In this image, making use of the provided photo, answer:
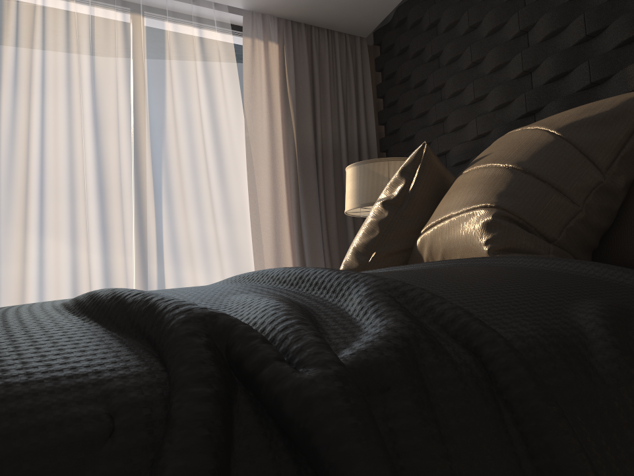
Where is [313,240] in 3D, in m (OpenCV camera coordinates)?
(-0.02, 0.02, 3.87)

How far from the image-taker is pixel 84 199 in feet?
10.8

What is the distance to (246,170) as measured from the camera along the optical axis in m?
3.81

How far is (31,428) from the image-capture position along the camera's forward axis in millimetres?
245

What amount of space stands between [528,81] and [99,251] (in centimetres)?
246

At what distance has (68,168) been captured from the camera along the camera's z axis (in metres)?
3.30

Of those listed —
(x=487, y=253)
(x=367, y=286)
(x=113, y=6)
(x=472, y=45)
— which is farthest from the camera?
(x=113, y=6)

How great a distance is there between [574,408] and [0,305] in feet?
10.7

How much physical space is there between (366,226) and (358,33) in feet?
9.81

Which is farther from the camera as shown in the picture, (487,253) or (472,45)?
(472,45)

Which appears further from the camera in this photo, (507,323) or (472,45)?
(472,45)

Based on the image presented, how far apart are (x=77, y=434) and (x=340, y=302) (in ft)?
0.69

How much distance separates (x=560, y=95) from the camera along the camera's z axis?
244 cm

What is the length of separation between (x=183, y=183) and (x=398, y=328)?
11.2ft

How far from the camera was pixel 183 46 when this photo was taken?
3676 millimetres

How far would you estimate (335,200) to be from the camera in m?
3.99

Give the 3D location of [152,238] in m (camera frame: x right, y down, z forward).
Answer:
(-0.93, 0.00, 3.43)

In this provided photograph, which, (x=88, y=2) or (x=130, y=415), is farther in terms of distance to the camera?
(x=88, y=2)

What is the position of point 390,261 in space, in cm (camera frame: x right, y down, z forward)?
(20, 6, 157)

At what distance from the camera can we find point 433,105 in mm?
3457

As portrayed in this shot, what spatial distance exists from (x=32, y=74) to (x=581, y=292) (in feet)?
11.4

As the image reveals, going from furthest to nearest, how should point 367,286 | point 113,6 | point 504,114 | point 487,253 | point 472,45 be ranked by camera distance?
point 113,6 > point 472,45 > point 504,114 > point 487,253 > point 367,286

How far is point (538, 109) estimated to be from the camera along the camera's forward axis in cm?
255
